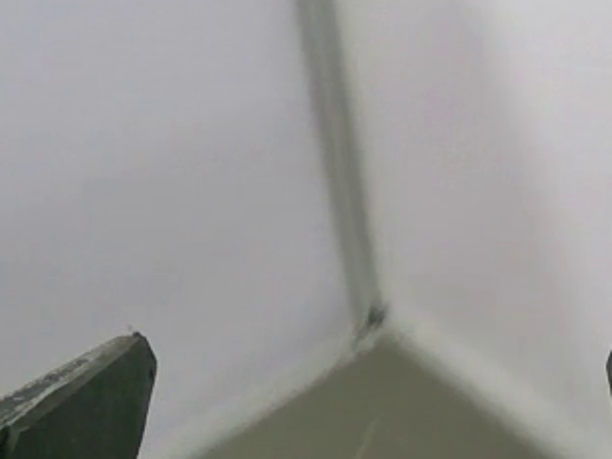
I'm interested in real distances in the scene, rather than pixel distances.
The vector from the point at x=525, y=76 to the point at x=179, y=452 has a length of 0.50 meters.
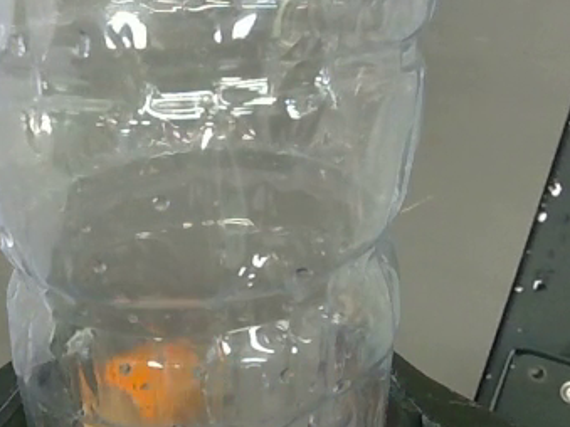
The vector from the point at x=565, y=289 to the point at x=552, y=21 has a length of 0.16 meters.
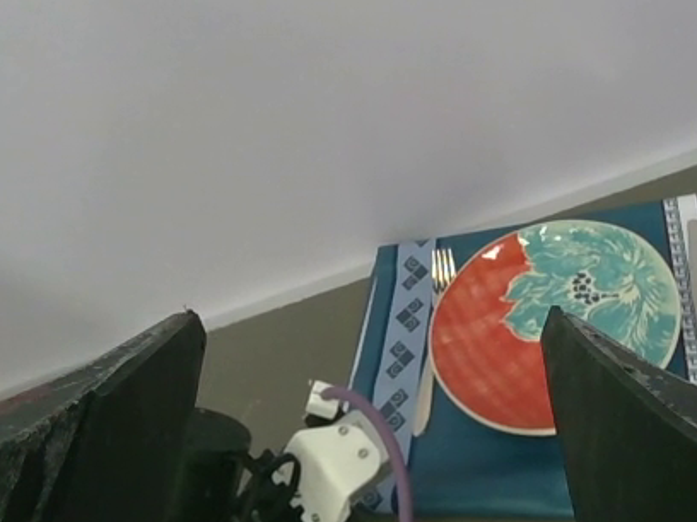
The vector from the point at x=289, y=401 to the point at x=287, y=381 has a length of 0.03 meters.
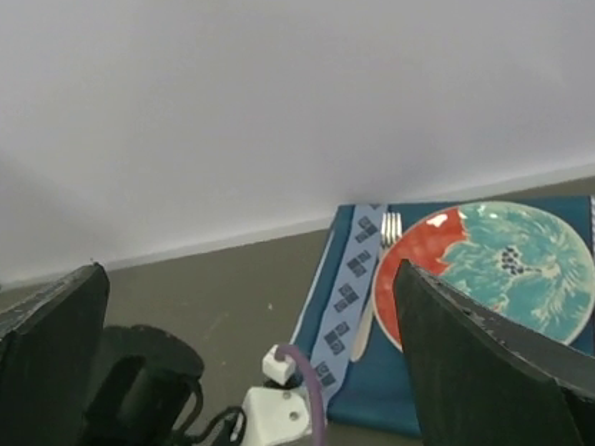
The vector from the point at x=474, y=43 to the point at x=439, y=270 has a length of 0.25 meters.
